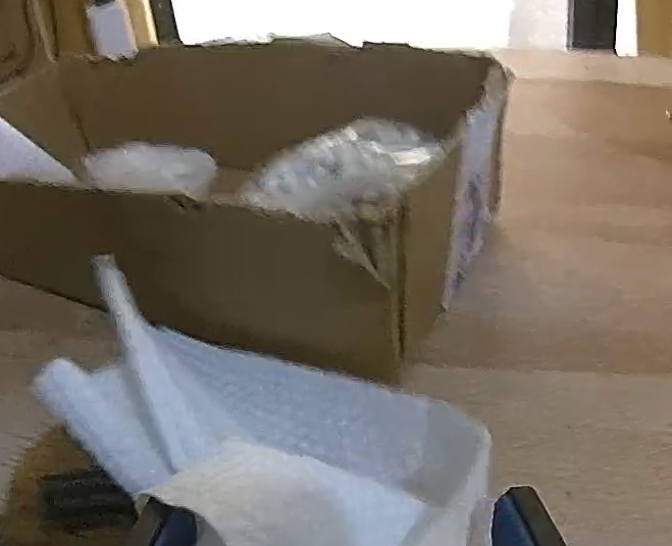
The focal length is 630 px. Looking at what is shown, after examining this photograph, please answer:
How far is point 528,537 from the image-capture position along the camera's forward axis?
0.094 meters

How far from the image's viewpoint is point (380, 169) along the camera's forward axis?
17.2cm

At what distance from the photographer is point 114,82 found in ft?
1.073

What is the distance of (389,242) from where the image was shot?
0.154m

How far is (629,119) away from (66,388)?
12.90 inches

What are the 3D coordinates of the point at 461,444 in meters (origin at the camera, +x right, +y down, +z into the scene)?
(0.032, 0.043, 0.152)

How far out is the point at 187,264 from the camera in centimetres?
18.8

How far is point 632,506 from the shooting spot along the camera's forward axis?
145mm

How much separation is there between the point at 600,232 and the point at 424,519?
6.42 inches

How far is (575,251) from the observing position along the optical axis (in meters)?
0.237

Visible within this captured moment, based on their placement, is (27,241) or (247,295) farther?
(27,241)

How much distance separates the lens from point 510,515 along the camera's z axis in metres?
0.102

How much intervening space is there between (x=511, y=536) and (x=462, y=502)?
36 millimetres

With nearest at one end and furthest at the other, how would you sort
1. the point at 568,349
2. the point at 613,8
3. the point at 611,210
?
the point at 568,349
the point at 611,210
the point at 613,8

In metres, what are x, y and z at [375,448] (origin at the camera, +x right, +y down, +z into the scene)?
(0.010, 0.045, 0.158)

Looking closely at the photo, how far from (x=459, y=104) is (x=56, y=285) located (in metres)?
0.183

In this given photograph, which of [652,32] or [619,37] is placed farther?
[619,37]

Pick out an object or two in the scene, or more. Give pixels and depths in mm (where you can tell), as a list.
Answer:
- crumpled white paper towel [312,534]
- cardboard box [149,258]: 195 mm
- bubble-wrap sheet [251,411]
